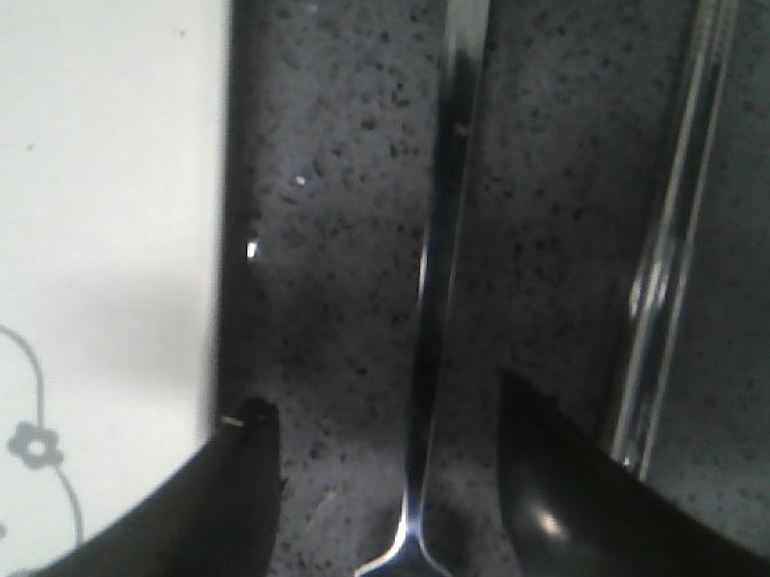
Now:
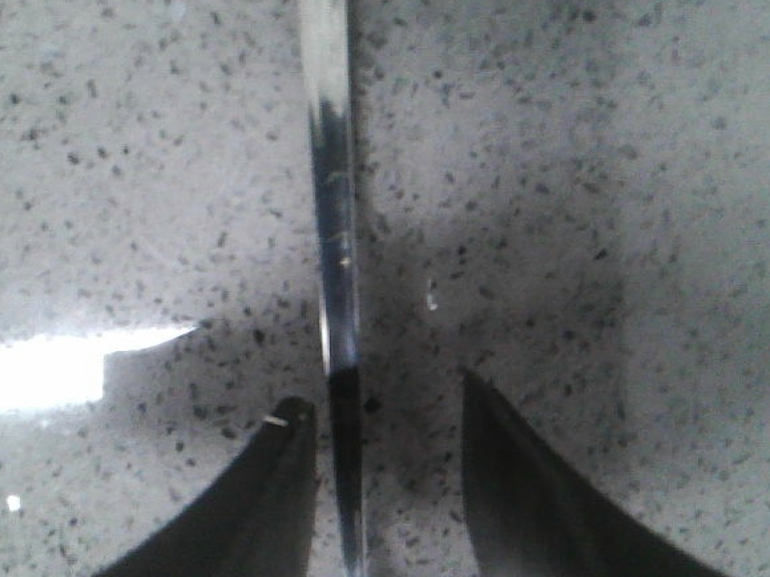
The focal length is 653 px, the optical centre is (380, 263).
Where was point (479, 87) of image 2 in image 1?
out of view
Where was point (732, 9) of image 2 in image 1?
out of view
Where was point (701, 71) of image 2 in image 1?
out of view
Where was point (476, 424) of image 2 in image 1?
on the gripper
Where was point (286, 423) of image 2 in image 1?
on the gripper
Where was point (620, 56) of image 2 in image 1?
out of view
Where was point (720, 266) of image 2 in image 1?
out of view
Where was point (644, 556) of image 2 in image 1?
on the gripper
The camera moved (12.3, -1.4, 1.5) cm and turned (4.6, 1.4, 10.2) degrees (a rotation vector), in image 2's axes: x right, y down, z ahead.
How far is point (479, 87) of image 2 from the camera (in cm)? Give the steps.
Same point in image 1: out of view, so can't triangulate
Depth ≈ 12.7 cm
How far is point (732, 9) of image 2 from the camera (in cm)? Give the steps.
Same point in image 1: out of view, so can't triangulate
Depth ≈ 12.9 cm
